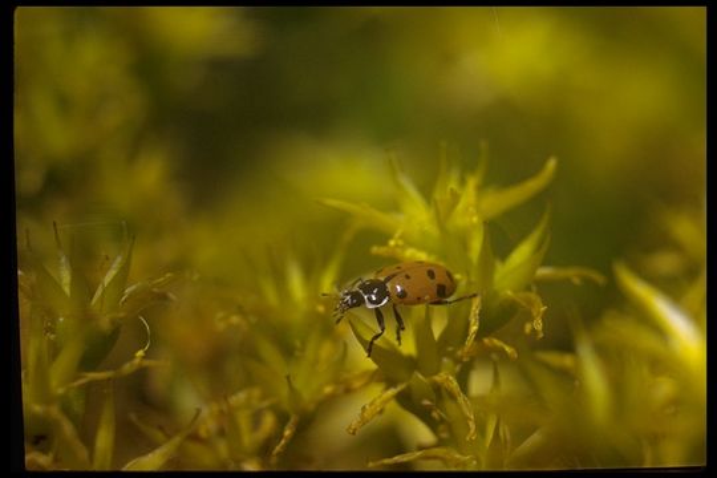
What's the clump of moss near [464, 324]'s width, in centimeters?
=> 1.5 centimeters.
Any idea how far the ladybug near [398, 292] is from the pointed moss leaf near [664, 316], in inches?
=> 0.6 inches.
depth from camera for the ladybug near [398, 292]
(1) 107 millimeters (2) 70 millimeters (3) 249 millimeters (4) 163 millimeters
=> (2)
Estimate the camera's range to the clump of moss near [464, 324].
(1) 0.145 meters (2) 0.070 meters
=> (2)
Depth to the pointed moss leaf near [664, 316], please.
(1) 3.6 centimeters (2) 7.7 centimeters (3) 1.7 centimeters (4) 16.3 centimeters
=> (2)
